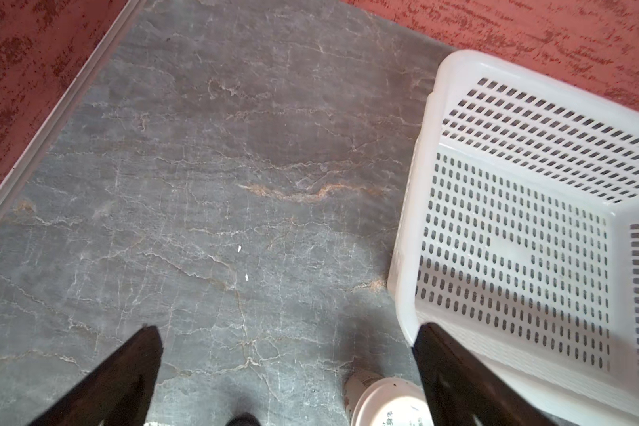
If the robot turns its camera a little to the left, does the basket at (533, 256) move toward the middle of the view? no
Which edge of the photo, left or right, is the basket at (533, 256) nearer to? right
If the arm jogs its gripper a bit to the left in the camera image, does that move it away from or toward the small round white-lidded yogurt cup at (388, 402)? away from
